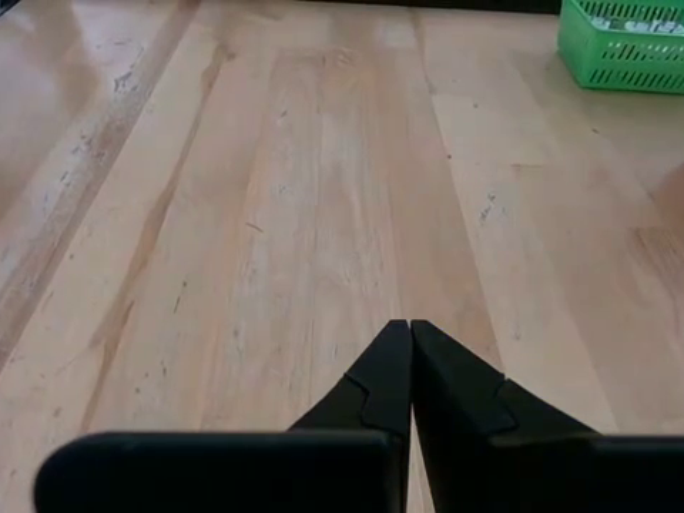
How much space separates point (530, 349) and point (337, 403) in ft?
0.638

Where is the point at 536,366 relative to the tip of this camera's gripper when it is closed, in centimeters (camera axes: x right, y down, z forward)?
(8.1, 3.6, 11.7)

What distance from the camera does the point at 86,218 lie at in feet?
0.946

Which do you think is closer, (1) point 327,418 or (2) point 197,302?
(1) point 327,418

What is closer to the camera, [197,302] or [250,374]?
[250,374]

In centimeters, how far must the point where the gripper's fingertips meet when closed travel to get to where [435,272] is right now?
16.2

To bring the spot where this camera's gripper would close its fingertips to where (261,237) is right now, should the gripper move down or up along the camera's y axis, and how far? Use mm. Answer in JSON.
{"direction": "up", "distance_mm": 30}

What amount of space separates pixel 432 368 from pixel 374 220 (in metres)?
0.218

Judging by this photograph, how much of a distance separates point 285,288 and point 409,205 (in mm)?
103

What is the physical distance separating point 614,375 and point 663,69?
331mm

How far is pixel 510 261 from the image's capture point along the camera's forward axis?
273 mm

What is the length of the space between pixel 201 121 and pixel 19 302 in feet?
0.606

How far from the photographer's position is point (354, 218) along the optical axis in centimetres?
29.4

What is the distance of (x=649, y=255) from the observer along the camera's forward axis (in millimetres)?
279

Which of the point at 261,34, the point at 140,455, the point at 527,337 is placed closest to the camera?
the point at 140,455

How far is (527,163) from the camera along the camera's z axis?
0.340 m

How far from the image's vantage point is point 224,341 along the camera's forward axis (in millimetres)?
232

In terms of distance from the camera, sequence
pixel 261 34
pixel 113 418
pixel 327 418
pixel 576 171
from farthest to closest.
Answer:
pixel 261 34 → pixel 576 171 → pixel 113 418 → pixel 327 418

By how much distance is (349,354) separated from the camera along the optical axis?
22.9cm

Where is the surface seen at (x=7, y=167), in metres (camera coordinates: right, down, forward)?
(-0.223, -0.060, 0.319)

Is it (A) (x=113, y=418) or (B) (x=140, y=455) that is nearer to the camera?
(B) (x=140, y=455)

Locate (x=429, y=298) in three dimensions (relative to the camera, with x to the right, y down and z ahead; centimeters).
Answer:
(4.8, 2.3, 25.3)

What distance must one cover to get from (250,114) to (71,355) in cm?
22.5

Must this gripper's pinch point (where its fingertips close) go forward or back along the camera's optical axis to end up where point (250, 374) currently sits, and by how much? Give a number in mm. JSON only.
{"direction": "forward", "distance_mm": 112}

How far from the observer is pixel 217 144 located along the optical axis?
13.57 inches

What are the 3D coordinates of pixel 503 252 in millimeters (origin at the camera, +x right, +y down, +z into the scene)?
(99, -2, 278)

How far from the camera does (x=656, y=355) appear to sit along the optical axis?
0.231m
